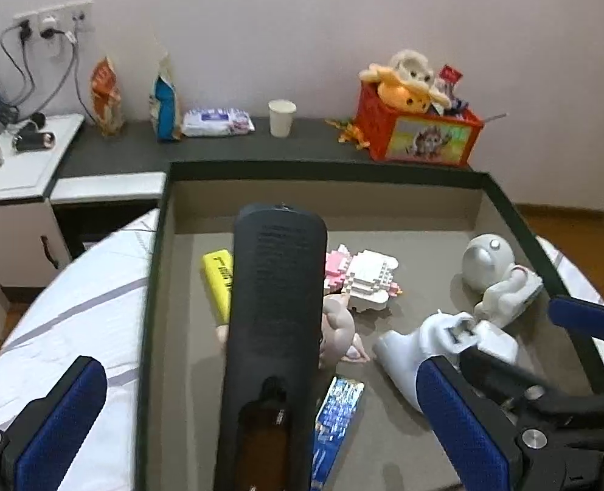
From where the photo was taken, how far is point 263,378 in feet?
0.503

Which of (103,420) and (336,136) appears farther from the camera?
(336,136)

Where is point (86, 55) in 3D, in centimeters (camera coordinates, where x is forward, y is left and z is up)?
(81.5, 58.1, 53.7)

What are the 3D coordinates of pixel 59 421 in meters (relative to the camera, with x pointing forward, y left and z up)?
(0.070, 0.058, -0.044)

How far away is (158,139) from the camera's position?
0.917m

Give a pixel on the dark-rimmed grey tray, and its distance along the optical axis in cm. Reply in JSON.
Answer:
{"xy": [395, 201], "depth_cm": 31.0}

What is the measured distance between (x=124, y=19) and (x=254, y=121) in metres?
0.485

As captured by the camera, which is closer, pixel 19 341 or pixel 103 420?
pixel 103 420

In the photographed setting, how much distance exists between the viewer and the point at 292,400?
0.494 ft

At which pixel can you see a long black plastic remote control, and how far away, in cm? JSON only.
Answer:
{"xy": [272, 350], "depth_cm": 15.7}

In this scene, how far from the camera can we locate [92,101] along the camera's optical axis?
83.7cm

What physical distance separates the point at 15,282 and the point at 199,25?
91.0 centimetres

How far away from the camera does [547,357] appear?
23.2 centimetres

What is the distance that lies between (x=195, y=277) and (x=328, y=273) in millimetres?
91

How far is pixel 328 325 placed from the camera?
19.4 centimetres

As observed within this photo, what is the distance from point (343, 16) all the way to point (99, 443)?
108.0cm

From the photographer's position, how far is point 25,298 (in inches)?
36.23

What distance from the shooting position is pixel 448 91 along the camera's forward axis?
41.12 inches

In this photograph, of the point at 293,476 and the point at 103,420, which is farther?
the point at 103,420
